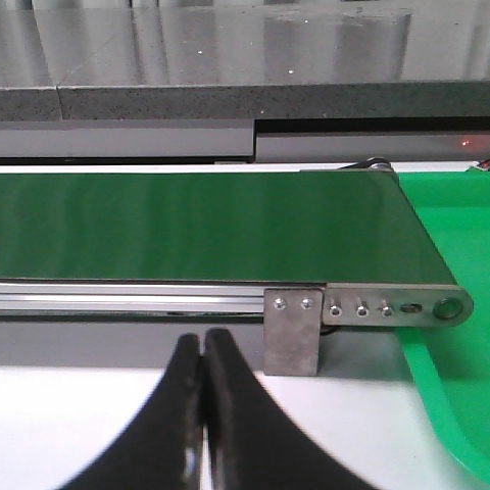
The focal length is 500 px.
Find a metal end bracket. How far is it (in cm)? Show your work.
Position in the image: (295, 329)
Edges: (263, 332), (320, 332)
Span in the image = 320 − 263 = 57 px
Physical span ≈ 3.3 cm
Depth = focal length × physical span ÷ span in the image = 500 × 3.3 ÷ 57 = 28.9 cm
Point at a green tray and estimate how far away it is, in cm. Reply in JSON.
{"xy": [474, 337], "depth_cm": 34.0}
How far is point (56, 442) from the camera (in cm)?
28.7
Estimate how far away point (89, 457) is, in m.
0.278
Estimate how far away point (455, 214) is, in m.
0.475
